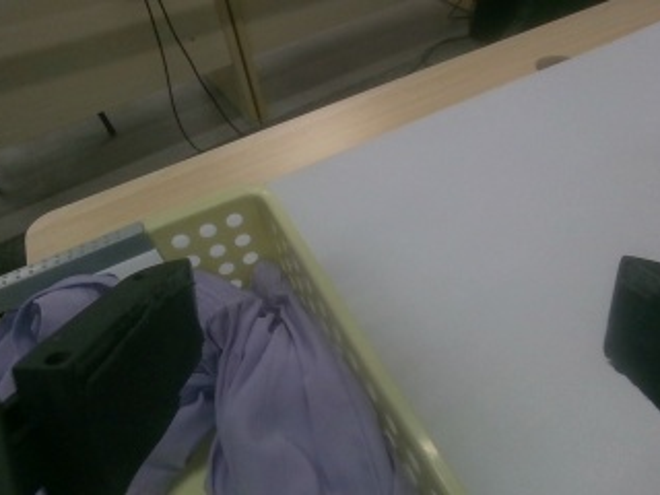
measured depth of the surface at 419,374: 25.1 cm
the surface at 421,234 rearward offset from the surface at 60,279: 9.1 cm
the surface at 419,38 observed depth: 182.1 cm
camera distance difference the surface at 368,135 vs the surface at 634,161: 9.4 cm
real distance the surface at 60,279 to the surface at 368,135: 29.4 cm
the surface at 634,161 to the surface at 419,374 dist: 25.2 cm
the surface at 285,388 distance from viewpoint: 19.3 cm
